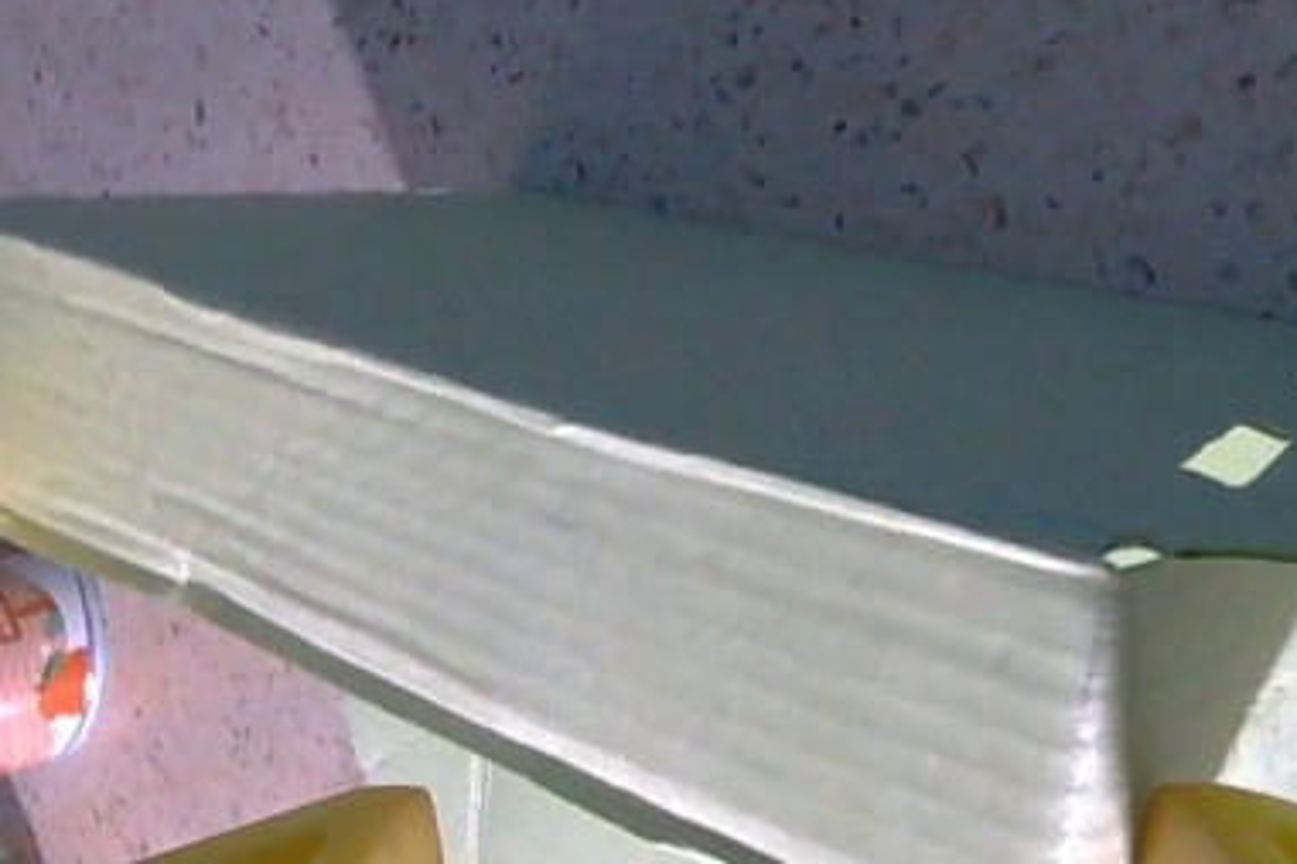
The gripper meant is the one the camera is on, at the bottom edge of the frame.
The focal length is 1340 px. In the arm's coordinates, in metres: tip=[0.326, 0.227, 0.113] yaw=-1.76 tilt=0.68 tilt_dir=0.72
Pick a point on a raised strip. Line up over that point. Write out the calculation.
Raised strip: pixel (701, 517)
Going straight down, the gripper lands at: (843, 818)
Error right in the image: about -0.010 m
Error up in the image: about 0.022 m
Image right, in the arm's axes = (cos(yaw), sin(yaw)) = (cos(-1.76), sin(-1.76)) = (-0.188, -0.982)
Image up, in the arm's axes = (-sin(yaw), cos(yaw)) = (0.982, -0.188)
Move = error right * image right + error up * image up = -0.010 * (-0.188, -0.982) + 0.022 * (0.982, -0.188) = (0.023, 0.006) m
Goal = tip + move = (0.326, 0.227) + (0.023, 0.006) = (0.349, 0.233) m
Length of the move = sqrt(0.023^2 + 0.006^2) = 0.024 m
Lined up already (within 0.02 m)? 0.024 >= 0.02, so no
